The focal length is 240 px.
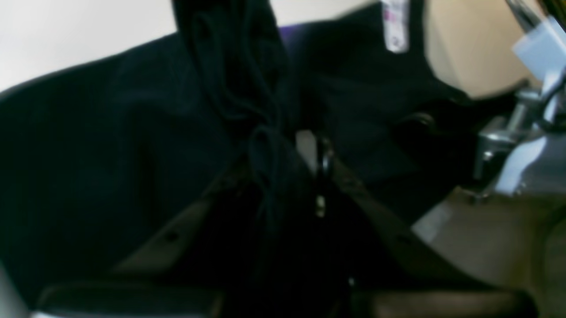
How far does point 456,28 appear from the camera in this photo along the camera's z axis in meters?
0.256

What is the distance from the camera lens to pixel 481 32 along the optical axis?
259 millimetres

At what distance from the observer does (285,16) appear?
243mm

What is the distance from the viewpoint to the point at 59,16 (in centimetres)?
21.0

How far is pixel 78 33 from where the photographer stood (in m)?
0.206

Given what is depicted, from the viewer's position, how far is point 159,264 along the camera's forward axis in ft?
0.171

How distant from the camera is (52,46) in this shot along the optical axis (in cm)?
19.9

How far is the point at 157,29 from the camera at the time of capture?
21.7 cm
